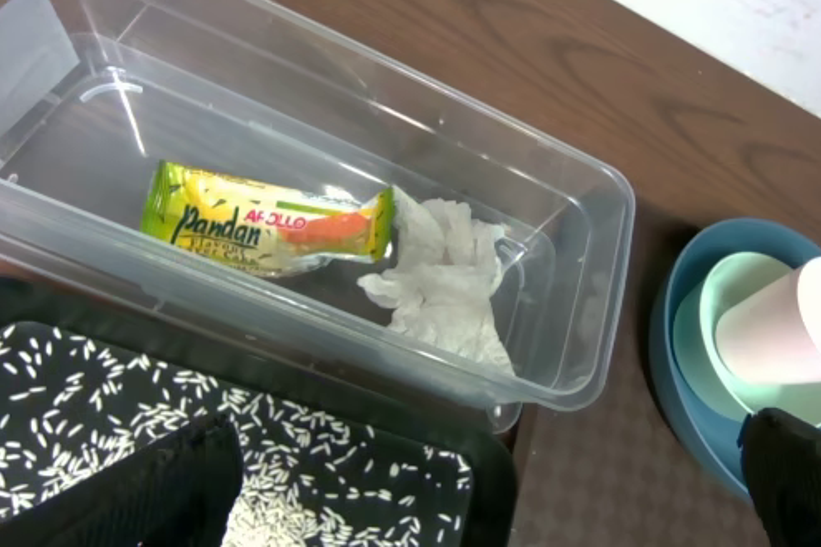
the green bowl at 743,272 sideways correction - 0.176 m right
the green bowl at 743,272 observed depth - 0.370 m
